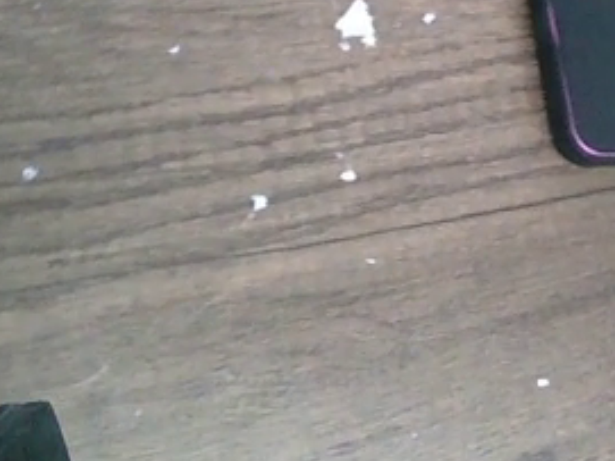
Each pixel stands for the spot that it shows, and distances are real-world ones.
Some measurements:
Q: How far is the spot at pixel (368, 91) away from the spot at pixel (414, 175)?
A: 34 mm.
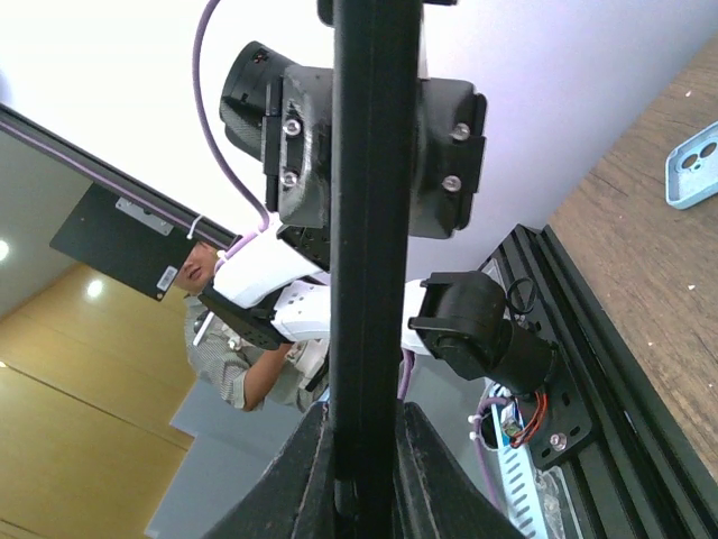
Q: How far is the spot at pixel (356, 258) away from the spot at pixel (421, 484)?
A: 34 mm.
